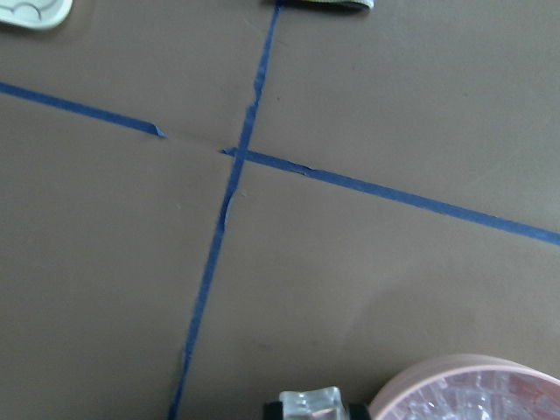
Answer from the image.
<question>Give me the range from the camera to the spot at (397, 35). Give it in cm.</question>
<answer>36.7 centimeters</answer>
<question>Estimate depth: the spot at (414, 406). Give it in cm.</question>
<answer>32.1 centimeters</answer>
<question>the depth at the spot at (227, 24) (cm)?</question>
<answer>38.0 centimeters</answer>
